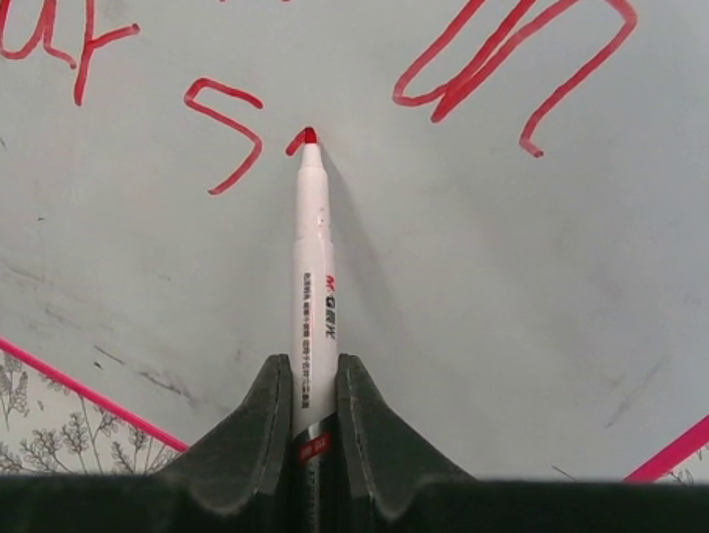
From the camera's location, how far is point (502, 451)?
0.20 meters

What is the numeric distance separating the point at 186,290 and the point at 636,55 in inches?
5.80

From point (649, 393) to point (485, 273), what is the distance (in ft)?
0.18

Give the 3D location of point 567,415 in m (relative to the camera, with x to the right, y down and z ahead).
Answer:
(0.062, 0.043, 0.179)

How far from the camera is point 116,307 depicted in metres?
0.22

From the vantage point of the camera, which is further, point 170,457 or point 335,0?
point 170,457

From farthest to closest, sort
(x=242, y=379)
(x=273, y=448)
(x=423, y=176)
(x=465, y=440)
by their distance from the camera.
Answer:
1. (x=242, y=379)
2. (x=465, y=440)
3. (x=423, y=176)
4. (x=273, y=448)

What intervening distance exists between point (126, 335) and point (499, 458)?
0.467ft

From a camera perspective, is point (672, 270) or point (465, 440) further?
point (465, 440)

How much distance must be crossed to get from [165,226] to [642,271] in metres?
0.14

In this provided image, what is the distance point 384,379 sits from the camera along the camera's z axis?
0.641 ft

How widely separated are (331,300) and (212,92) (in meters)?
0.07

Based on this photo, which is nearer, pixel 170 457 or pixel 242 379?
pixel 242 379

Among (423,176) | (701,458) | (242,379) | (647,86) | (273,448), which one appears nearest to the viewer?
(273,448)

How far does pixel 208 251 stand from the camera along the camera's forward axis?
193 millimetres

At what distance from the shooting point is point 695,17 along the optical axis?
12.1 cm

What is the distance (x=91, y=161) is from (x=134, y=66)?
3.9 cm

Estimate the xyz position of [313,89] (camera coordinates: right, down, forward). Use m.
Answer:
(-0.010, -0.044, 0.153)

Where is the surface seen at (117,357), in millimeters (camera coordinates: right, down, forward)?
(-95, 37, 240)

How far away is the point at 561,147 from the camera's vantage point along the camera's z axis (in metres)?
0.14

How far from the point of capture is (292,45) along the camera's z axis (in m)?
0.15

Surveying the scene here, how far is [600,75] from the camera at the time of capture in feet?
0.43

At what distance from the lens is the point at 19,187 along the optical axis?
0.674 ft
